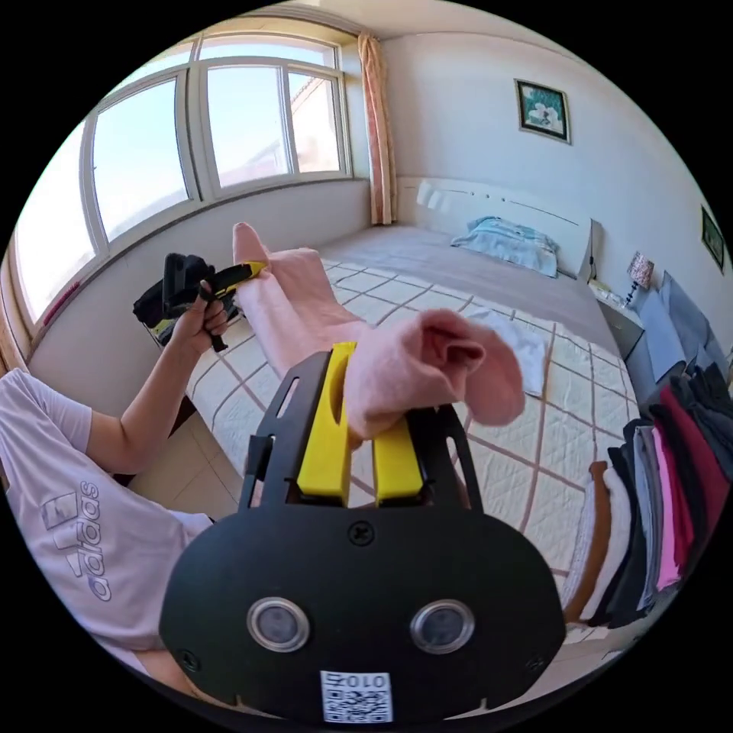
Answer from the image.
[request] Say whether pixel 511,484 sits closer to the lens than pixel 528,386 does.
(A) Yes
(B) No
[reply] A
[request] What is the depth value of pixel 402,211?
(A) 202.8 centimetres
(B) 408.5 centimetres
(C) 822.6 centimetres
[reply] A
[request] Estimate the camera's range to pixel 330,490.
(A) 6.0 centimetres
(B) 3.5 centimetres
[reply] A
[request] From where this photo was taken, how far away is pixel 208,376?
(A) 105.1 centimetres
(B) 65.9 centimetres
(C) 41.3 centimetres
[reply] B
